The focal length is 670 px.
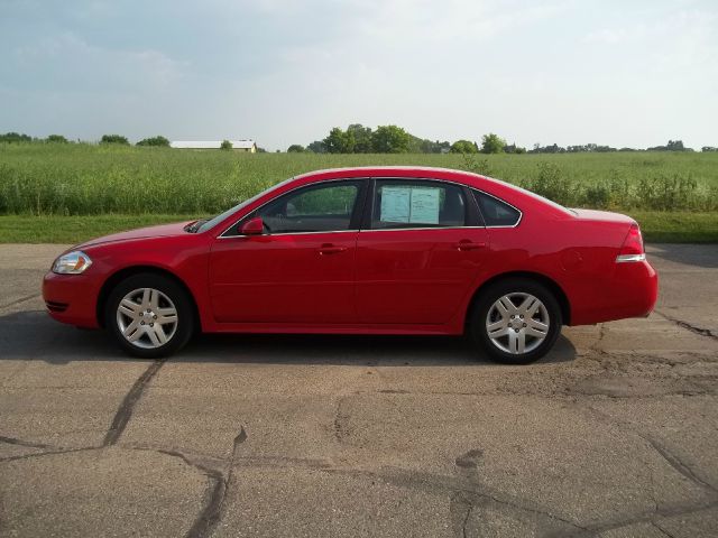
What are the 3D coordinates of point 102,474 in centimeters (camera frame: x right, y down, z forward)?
(-130, 104, 337)

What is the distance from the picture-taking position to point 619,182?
17406 mm

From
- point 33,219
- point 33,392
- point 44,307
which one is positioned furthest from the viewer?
point 33,219

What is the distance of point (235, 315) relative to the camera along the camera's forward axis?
208 inches

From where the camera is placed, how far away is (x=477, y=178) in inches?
212

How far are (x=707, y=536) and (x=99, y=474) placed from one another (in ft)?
9.35

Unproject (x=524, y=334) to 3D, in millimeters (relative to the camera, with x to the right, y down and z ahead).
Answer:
(1279, 507, 5156)

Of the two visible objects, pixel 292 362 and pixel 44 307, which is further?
pixel 44 307

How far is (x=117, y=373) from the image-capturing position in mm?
4973

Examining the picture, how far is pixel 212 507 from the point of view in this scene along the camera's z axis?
3.06 meters

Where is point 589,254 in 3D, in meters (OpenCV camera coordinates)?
(1.76, -0.11, 5.10)

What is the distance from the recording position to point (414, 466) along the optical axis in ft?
11.4

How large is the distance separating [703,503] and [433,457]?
51.1 inches

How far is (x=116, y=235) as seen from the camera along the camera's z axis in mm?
5668

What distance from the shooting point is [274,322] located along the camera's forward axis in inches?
209

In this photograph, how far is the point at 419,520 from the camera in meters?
2.95

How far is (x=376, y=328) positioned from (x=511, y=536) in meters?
2.60

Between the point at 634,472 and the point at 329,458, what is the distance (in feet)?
5.18

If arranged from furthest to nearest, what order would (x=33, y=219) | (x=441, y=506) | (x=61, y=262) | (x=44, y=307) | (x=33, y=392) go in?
(x=33, y=219)
(x=44, y=307)
(x=61, y=262)
(x=33, y=392)
(x=441, y=506)

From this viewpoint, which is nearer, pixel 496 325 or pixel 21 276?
pixel 496 325

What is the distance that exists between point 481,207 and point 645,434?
2101 mm

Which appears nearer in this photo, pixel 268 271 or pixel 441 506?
pixel 441 506

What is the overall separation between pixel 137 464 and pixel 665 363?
3.96 meters
